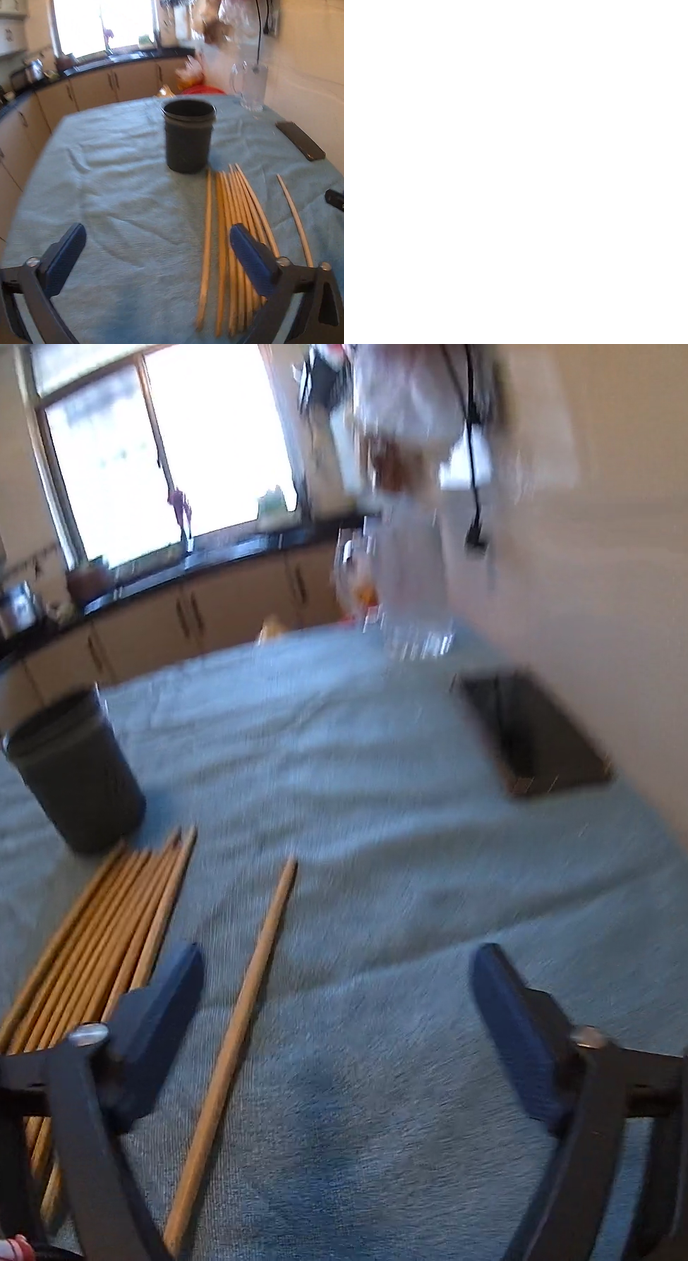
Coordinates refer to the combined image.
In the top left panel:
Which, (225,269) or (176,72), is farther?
(176,72)

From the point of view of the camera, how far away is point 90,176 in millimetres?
285

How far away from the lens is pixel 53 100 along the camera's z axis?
117.3 centimetres

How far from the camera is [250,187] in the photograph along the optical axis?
10.37 inches

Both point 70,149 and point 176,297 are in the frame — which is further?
point 70,149

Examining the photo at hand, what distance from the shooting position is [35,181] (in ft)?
0.898

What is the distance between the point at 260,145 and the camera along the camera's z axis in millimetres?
350

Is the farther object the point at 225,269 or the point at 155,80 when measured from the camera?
the point at 155,80

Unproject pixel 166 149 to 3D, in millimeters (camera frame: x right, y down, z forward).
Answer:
(-8, -38, 286)

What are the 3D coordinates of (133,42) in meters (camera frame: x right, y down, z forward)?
(-0.396, -1.464, 1.517)

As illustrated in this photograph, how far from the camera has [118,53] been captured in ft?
4.575

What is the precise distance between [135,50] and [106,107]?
1548 millimetres

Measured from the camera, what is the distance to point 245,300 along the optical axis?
14.1cm

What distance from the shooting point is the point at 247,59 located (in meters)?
0.668

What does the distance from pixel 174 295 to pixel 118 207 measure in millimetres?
145

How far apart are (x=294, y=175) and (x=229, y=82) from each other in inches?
31.94

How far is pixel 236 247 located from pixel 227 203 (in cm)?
14.2

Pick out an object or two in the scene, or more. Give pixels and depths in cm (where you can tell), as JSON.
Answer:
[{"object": "dark round holder", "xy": [189, 138], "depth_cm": 24.1}, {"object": "black phone", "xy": [301, 140], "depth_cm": 35.8}, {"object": "glass mug", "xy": [251, 91]}]
